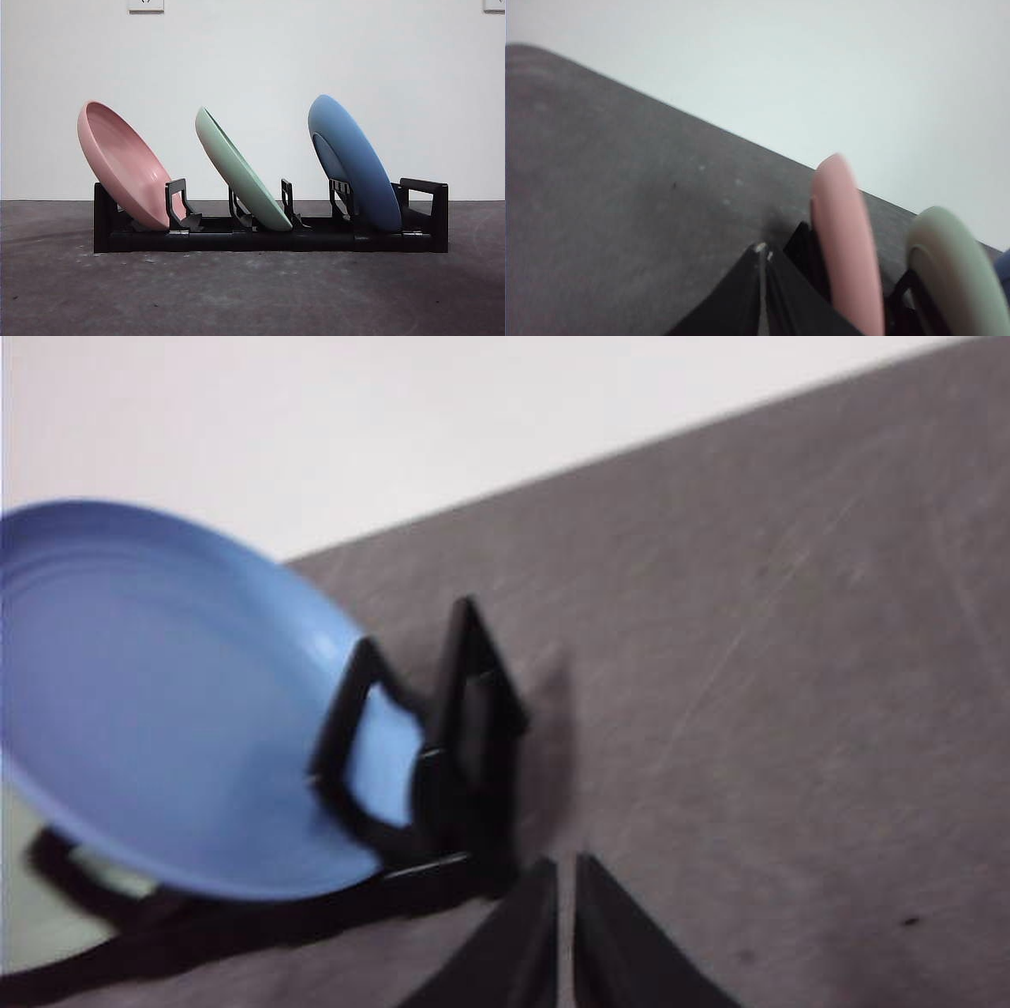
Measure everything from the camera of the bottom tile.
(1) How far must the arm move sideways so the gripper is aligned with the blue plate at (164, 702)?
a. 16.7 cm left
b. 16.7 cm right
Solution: a
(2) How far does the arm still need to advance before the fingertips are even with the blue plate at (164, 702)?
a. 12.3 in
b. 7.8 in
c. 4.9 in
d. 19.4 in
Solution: b
